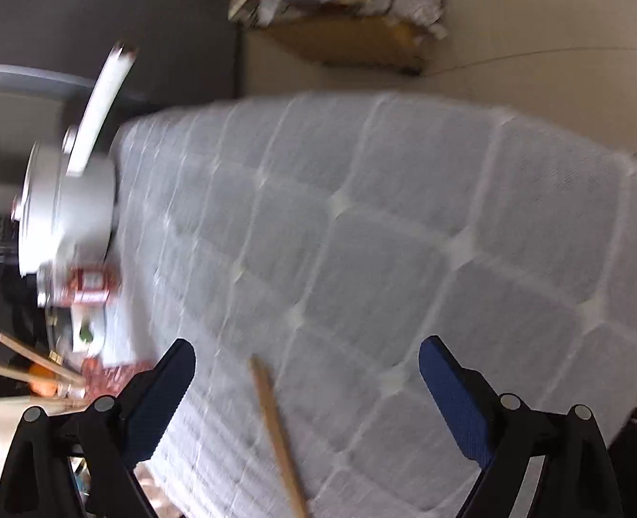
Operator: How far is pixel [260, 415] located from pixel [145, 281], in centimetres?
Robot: It's about 23.9 centimetres.
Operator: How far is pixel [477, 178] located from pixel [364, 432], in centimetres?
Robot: It's about 15.1 centimetres.
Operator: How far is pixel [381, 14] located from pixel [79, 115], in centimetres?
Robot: It's about 61.0 centimetres.
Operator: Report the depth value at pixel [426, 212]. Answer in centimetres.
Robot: 13.6 centimetres from the camera.
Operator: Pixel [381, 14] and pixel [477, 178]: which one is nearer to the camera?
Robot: Pixel [477, 178] is in front.
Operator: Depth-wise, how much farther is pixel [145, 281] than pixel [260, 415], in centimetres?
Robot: About 12.7 centimetres further away.
